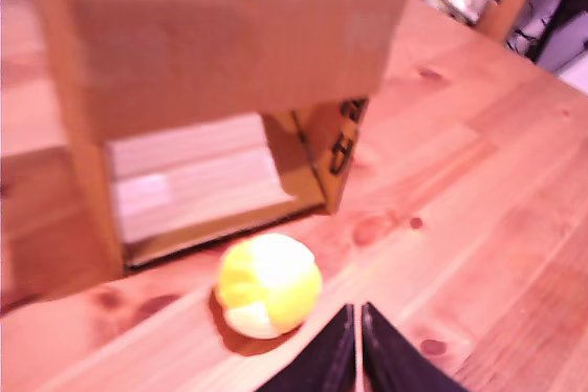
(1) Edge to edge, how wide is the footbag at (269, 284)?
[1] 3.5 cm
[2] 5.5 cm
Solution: 2
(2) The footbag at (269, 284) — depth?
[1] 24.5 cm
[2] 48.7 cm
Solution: 1
